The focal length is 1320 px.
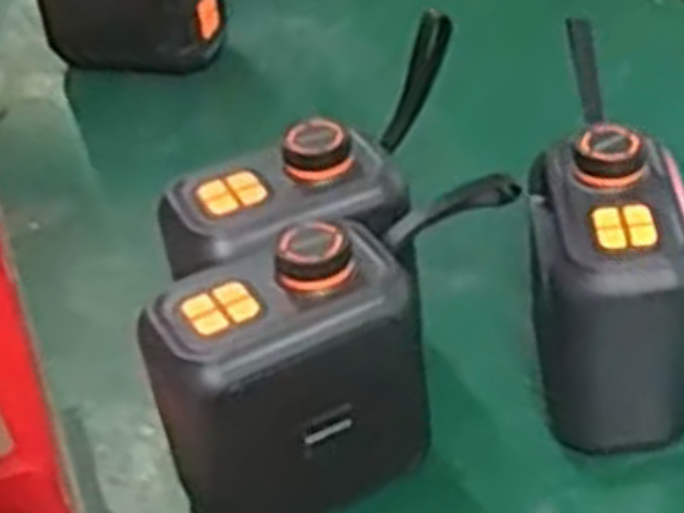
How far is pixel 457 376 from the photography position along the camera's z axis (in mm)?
526

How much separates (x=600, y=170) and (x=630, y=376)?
0.241ft

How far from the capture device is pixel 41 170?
0.678 meters

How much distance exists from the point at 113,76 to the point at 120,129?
61mm

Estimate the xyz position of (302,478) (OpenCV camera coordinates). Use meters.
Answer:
(-0.014, 0.077, 0.457)

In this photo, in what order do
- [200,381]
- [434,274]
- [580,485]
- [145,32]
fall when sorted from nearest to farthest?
[200,381] < [580,485] < [434,274] < [145,32]

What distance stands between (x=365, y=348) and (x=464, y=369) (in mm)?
102

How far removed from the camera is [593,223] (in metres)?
0.449

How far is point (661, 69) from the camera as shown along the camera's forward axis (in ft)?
2.283

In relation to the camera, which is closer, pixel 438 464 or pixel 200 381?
pixel 200 381

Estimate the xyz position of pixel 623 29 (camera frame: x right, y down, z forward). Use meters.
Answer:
(0.160, -0.129, 0.741)

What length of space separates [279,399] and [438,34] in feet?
0.496

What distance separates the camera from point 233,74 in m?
0.754

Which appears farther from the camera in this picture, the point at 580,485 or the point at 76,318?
the point at 76,318

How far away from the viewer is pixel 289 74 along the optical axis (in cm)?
74.8

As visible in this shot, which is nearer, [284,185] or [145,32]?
[284,185]

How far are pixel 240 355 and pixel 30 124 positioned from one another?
12.76 inches

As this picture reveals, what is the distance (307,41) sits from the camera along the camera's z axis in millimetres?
779

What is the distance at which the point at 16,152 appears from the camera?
69.6cm

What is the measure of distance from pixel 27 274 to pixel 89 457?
0.464 ft

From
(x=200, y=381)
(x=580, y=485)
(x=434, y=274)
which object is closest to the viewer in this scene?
(x=200, y=381)

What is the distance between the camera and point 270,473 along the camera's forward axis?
0.450 metres

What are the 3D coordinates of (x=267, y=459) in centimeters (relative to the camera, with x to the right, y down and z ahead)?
(-2.5, 6.8, 44.6)
